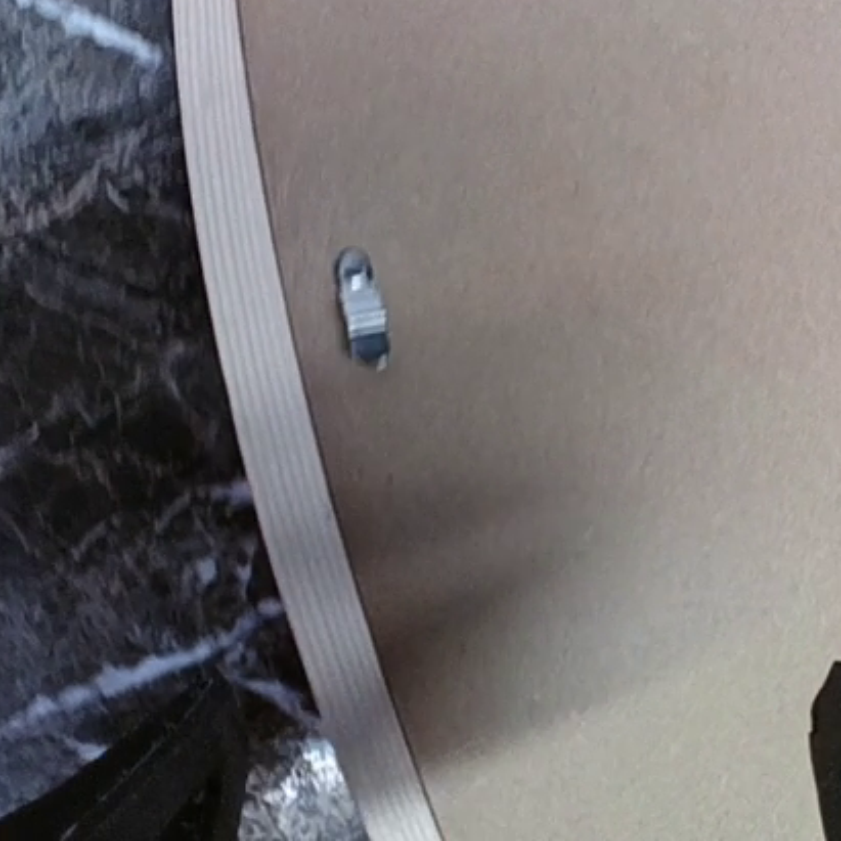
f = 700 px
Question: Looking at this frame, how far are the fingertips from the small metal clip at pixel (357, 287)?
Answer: 9.0 cm.

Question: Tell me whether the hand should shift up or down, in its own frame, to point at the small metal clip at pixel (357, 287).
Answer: Up.

